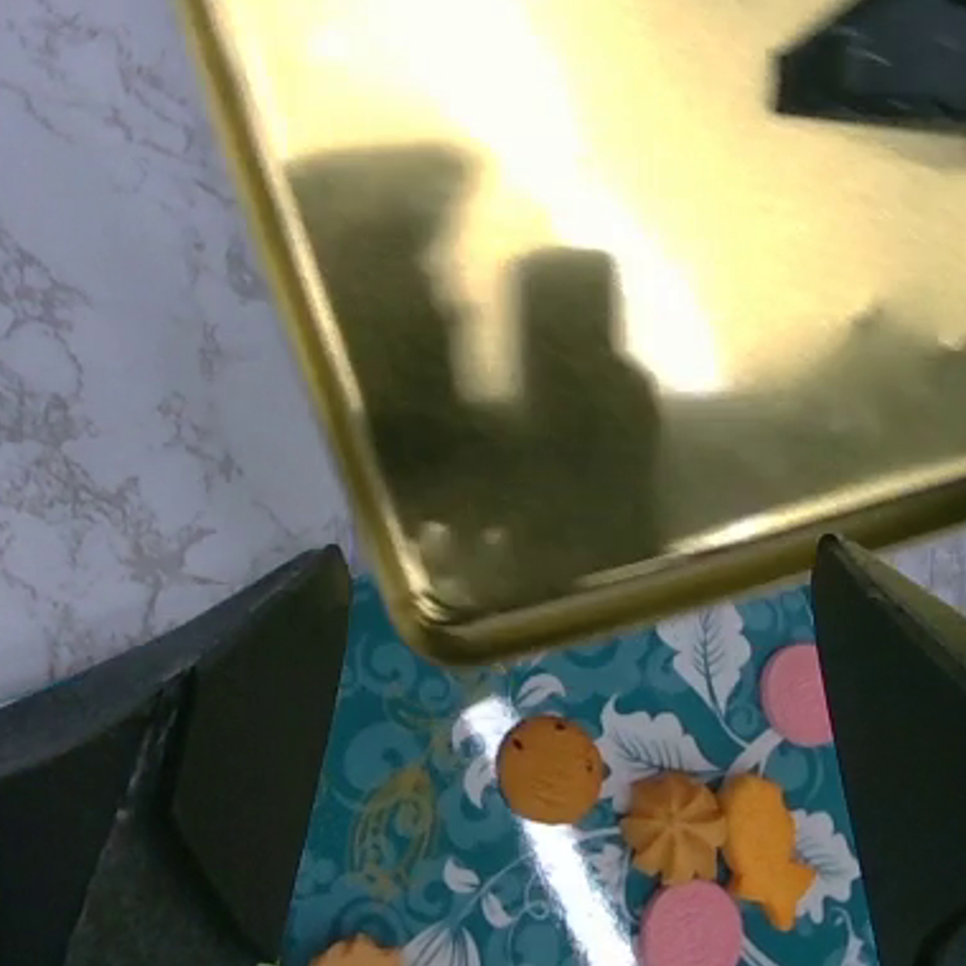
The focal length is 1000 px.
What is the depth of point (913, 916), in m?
0.105
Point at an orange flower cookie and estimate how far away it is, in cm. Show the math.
Position in the image: (761, 835)
Endpoints: (756, 776), (780, 929)
Size in pixels = √((780 - 756)² + (929 - 776)²) = 155 px
True size ≈ 6.3 cm
Depth = focal length × true size / size in pixels = 1000 × 6.3 / 155 = 40.6 cm
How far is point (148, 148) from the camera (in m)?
0.415
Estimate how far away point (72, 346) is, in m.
0.384
